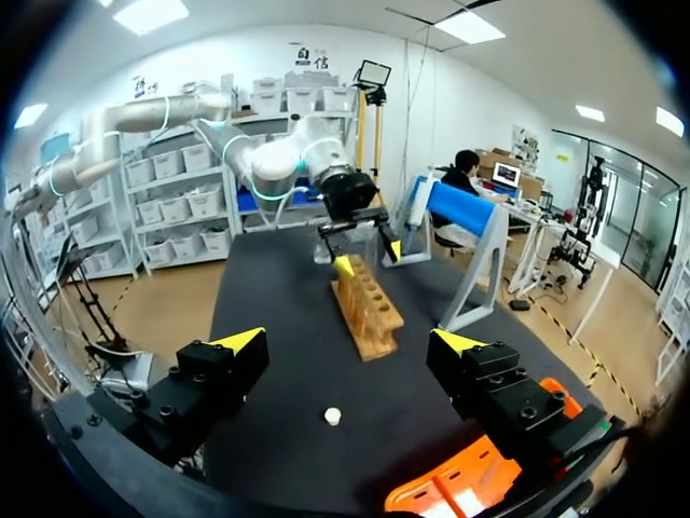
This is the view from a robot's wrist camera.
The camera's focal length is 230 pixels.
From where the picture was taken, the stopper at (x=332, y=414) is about 10.2 inches away.
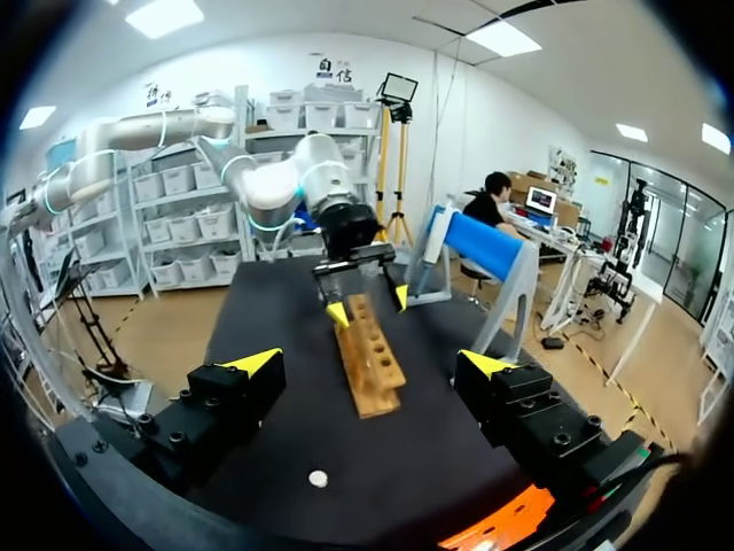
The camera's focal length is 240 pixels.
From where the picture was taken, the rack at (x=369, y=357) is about 14.2 inches away.
